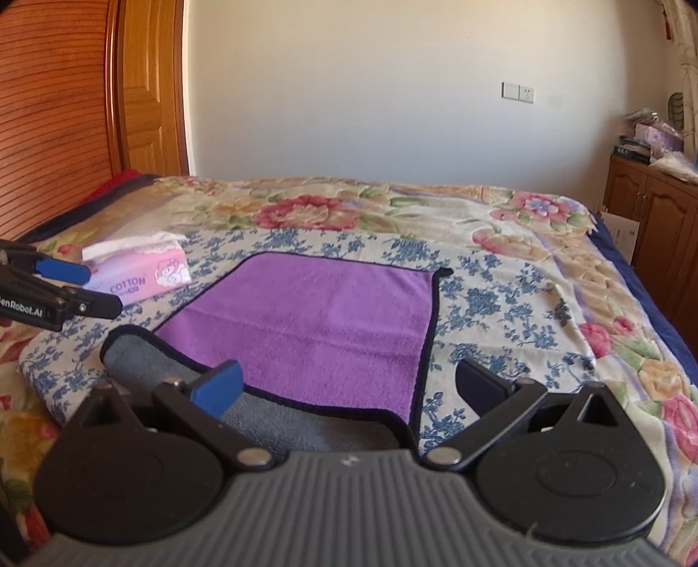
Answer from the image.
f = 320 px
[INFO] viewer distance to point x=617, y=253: 589 millimeters
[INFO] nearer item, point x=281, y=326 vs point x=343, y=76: Point x=281, y=326
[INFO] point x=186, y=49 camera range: 1410 millimeters
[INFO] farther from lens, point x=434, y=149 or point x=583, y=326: Point x=434, y=149
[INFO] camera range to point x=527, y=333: 321 millimeters
